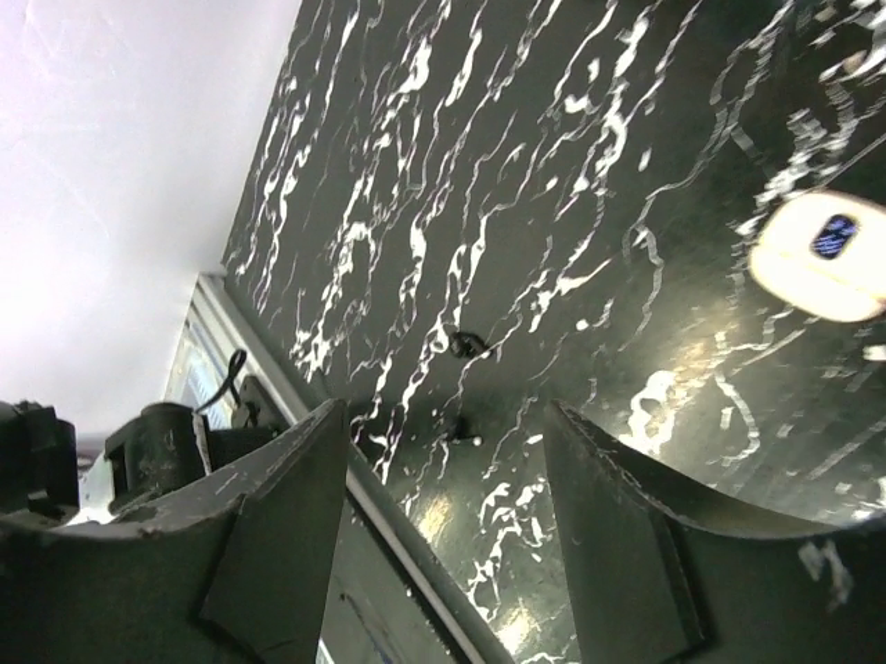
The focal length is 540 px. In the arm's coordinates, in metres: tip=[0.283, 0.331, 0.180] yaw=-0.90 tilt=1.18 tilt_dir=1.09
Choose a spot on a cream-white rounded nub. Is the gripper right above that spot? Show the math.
Cream-white rounded nub: pixel (820, 252)
Where the gripper would land: (687, 407)
Error right in the picture ~ 0.066 m
Error up in the picture ~ 0.062 m
Picture right, in the arm's axes = (cos(yaw), sin(yaw)) = (cos(-0.90), sin(-0.90)) = (0.622, -0.783)
Picture up, in the arm's axes = (-sin(yaw), cos(yaw)) = (0.783, 0.622)
Move = error right * picture right + error up * picture up = 0.066 * (0.622, -0.783) + 0.062 * (0.783, 0.622) = (0.090, -0.013) m
Goal = tip + move = (0.283, 0.331) + (0.090, -0.013) = (0.373, 0.318) m
Distance to move = sqrt(0.090**2 + (-0.013)**2) = 0.091 m
Lined up (within 0.02 m)? 0.091 >= 0.02, so no
